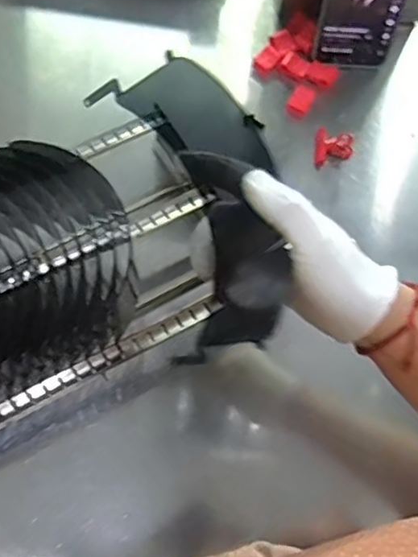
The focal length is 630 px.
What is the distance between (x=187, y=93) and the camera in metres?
0.63

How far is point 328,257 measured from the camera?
1.174ft

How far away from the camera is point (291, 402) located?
63.9 centimetres

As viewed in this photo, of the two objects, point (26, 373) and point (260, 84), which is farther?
point (260, 84)

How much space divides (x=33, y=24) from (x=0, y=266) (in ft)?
0.82

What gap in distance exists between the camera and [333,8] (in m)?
0.62

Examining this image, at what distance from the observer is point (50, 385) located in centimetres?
45.7

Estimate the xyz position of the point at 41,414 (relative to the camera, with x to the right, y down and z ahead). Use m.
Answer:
(-0.136, 0.111, 0.500)

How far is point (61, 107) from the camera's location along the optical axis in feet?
2.13

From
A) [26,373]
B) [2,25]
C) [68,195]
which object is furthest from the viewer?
[2,25]

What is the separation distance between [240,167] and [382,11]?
321 mm

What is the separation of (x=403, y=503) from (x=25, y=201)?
445mm

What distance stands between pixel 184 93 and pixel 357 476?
16.20 inches

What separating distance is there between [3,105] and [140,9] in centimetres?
19.9

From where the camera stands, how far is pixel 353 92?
664 mm

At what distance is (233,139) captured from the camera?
647mm

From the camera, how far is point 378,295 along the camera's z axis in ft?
1.21

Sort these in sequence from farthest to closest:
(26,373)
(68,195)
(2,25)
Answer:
(2,25) → (68,195) → (26,373)

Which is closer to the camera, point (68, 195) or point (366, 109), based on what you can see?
point (68, 195)

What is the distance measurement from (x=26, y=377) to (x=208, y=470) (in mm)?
592

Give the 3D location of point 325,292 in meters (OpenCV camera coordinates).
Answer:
(0.068, 0.008, 0.372)

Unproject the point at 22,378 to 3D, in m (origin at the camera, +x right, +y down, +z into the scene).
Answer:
(-0.137, 0.073, 0.450)

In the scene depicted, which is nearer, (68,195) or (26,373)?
(26,373)
